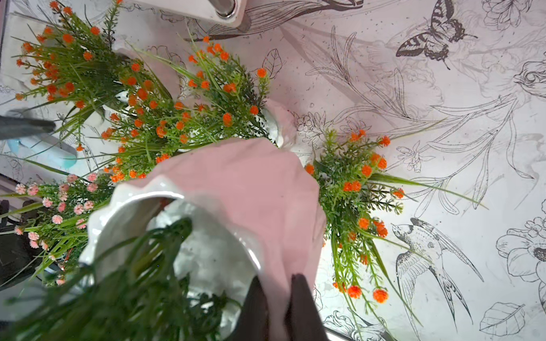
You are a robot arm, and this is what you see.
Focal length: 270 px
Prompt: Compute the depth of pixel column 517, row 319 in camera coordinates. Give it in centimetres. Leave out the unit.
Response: 35.3

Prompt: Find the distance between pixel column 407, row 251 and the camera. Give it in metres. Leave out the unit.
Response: 0.376

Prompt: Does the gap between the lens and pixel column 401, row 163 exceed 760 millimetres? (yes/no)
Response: No

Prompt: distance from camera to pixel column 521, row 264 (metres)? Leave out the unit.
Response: 0.342

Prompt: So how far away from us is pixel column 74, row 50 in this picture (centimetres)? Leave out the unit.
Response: 27.8

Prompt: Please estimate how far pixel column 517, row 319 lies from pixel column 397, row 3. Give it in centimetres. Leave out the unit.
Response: 40.1

